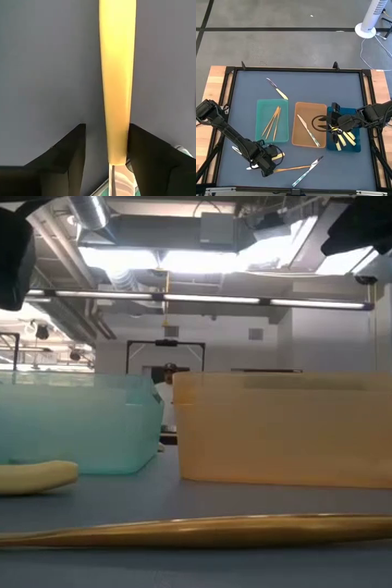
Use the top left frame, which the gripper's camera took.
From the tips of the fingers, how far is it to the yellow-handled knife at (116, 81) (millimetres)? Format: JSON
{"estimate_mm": 34}
